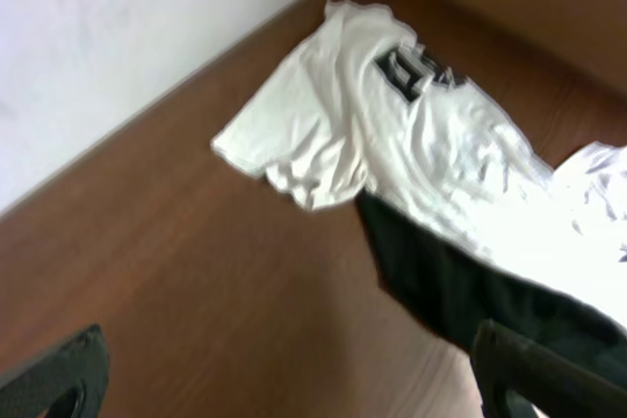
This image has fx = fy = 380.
### What is the projected distance from the fingertips to the T-shirt at (384, 129) along the approach direction? (Unit: cm) Format: JSON
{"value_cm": 37.3}

### Is the black garment at (466, 292) positioned to the left or right of the gripper in this frame? Format: JSON
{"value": "right"}

### Please report the left/right offset of the T-shirt at (384, 129) from the gripper. (Unit: cm) Format: JSON Use signs: + is right.
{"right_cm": 10.9}

### i need the depth for the black garment at (466, 292)
(Unit: cm) Format: JSON
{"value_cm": 37.0}

